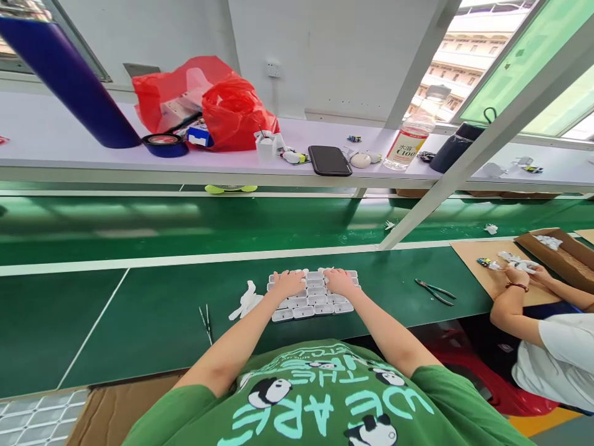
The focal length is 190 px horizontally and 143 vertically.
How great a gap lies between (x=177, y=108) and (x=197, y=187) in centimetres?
61.9

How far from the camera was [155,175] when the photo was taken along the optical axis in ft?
3.307

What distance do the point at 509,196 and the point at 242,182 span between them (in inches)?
69.85

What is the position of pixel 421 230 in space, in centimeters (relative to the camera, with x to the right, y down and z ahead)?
(64.3, 4.9, 90.0)

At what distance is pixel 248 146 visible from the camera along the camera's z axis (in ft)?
1.420

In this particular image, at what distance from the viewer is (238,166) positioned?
1.390 ft

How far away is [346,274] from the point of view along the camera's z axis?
1.950 ft

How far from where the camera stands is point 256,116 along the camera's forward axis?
0.414 meters

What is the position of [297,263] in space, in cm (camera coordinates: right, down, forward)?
(0.7, 19.5, 70.6)

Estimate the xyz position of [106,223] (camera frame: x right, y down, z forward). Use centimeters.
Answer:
(-104.6, 1.0, 129.8)

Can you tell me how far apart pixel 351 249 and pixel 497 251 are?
28.92 inches

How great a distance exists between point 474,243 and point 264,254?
0.964 meters

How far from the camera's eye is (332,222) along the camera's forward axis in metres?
0.910

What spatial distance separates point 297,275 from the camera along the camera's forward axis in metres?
0.577

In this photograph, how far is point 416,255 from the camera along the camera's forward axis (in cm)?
75.3

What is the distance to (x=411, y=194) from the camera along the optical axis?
1.058 m
